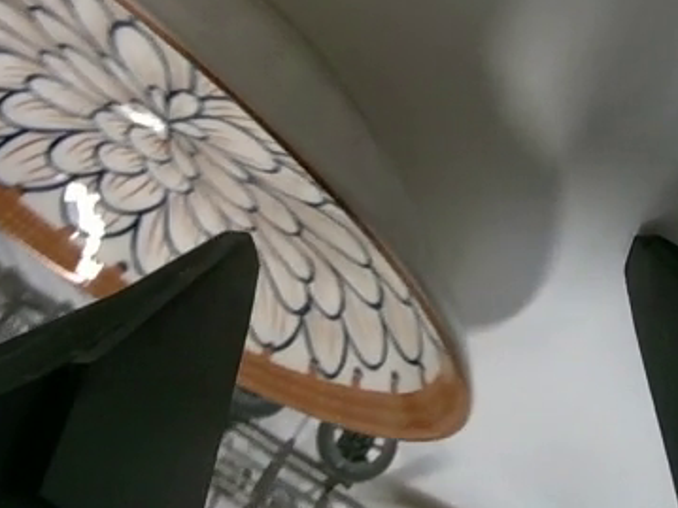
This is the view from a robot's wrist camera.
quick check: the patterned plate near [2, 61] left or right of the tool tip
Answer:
Left.
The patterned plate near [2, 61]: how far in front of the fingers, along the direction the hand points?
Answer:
7.7 centimetres.
